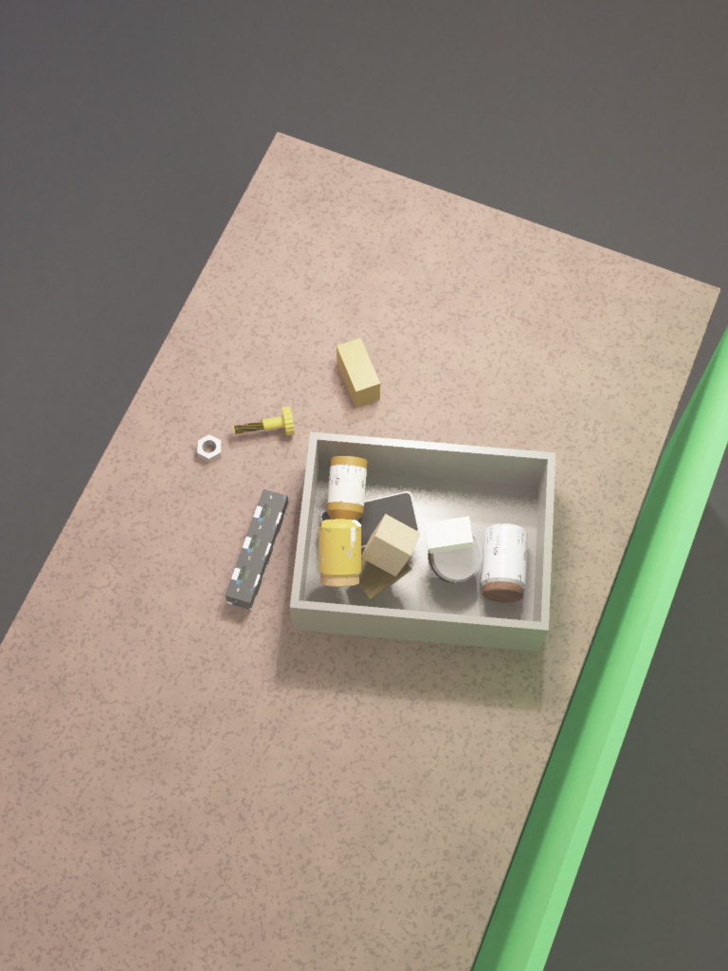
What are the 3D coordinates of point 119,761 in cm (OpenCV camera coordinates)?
(-38.2, 43.2, 216.5)

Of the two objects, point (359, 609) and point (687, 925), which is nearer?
point (359, 609)

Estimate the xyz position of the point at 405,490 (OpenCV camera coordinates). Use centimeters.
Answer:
(7.0, 0.9, 234.3)

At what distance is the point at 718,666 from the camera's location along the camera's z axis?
2969mm

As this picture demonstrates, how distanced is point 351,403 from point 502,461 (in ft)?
1.006

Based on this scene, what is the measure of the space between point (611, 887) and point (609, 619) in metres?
0.545

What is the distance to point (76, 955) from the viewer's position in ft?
6.737

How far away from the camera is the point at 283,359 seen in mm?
2441

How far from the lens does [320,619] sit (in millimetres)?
2184

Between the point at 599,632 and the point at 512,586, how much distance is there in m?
0.752

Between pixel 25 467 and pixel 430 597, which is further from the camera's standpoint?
pixel 25 467

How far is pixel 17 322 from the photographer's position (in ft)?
10.762

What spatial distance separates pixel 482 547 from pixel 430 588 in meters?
0.114

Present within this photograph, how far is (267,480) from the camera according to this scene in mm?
2351

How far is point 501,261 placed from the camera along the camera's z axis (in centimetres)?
252.2

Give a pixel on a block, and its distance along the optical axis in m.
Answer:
(449, 535), 2.197 m

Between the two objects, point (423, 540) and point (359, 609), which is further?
point (423, 540)

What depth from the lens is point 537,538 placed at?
2289mm
